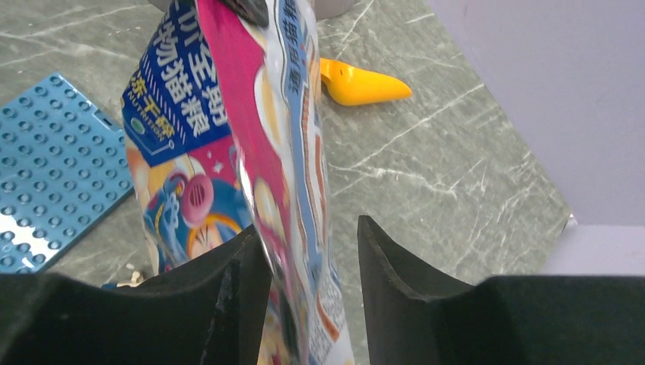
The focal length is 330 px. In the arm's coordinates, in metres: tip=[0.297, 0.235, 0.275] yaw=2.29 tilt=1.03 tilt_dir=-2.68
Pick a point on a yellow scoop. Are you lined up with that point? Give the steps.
Yellow scoop: pixel (365, 85)
Going straight down, the gripper lands at: (238, 218)
Error right in the picture ≈ 0.144 m
Error up in the picture ≈ 0.168 m
Picture right, in the arm's axes = (cos(yaw), sin(yaw)) = (cos(2.29), sin(2.29)) = (-0.659, 0.752)
Picture up, in the arm's axes = (-sin(yaw), cos(yaw)) = (-0.752, -0.659)
Move = error right × picture right + error up × picture up = 0.144 × (-0.659, 0.752) + 0.168 × (-0.752, -0.659) = (-0.221, -0.002) m
Goal = tip + move = (0.297, 0.235) + (-0.221, -0.002) = (0.076, 0.233) m
Length of the move = √((-0.221)² + (-0.002)²) = 0.221 m
Lined up (within 0.02 m)? 0.221 ≥ 0.02, so no
